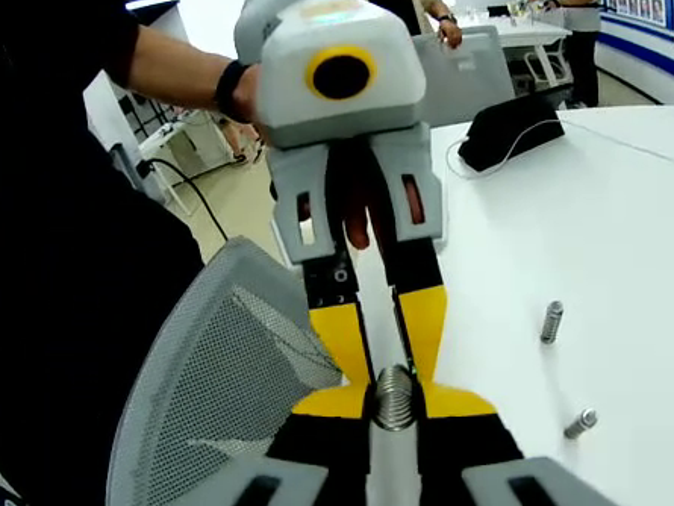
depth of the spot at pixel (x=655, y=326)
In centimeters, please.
19.7 cm
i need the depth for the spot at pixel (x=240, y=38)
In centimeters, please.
11.6 cm
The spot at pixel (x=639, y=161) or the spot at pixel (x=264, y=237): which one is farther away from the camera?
the spot at pixel (x=264, y=237)
